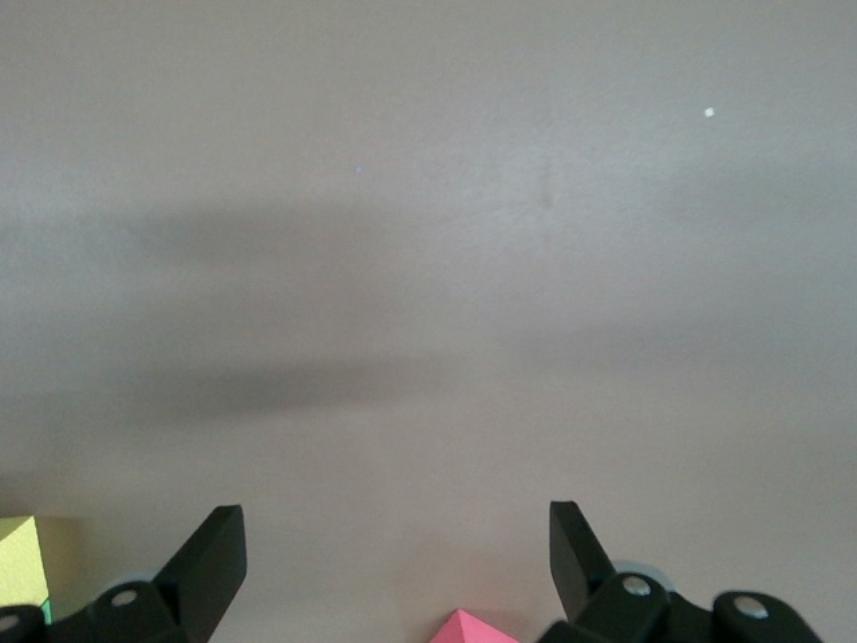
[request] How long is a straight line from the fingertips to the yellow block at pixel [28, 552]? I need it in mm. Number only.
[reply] 307
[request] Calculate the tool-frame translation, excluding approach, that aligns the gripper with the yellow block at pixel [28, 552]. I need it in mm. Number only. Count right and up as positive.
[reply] (-244, -104)
